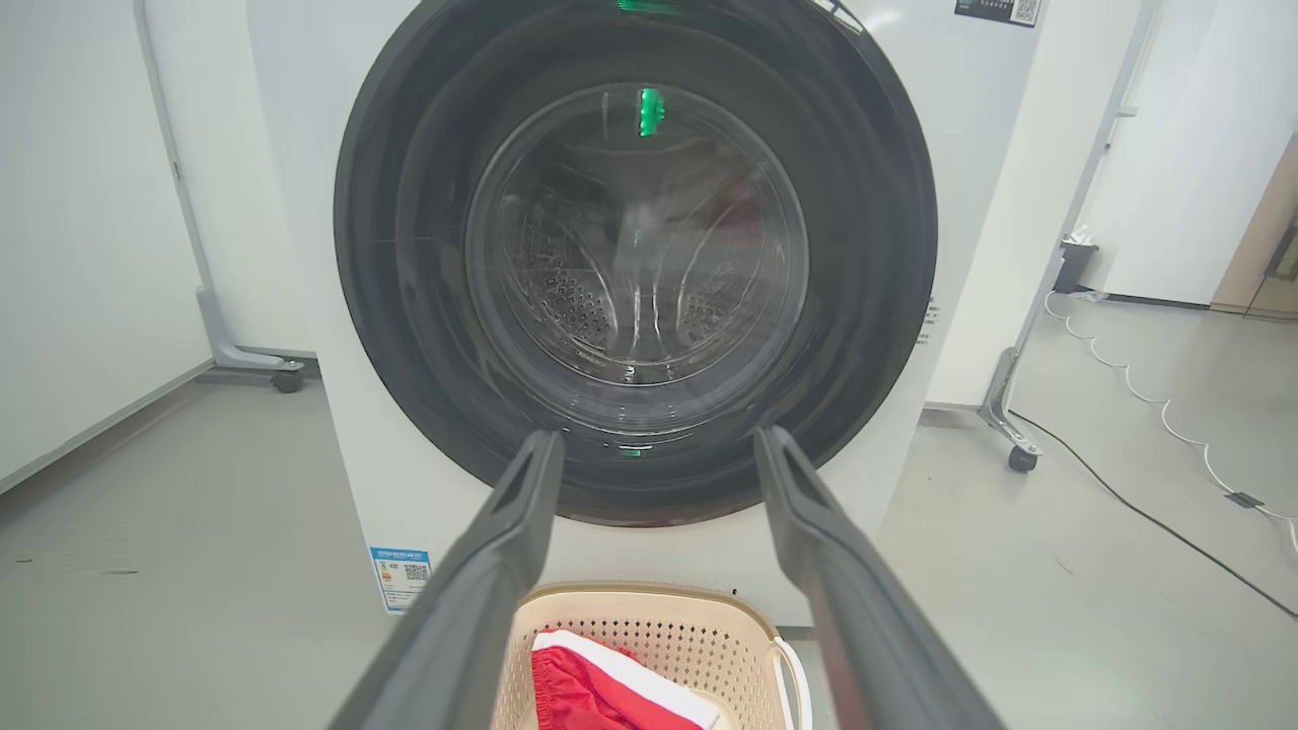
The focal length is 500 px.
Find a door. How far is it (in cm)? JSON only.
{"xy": [882, 253], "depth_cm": 34.6}
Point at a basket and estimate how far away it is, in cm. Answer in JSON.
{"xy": [649, 609], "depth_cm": 49.4}
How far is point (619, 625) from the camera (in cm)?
50.8
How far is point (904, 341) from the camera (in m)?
0.359
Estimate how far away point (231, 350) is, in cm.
94.2
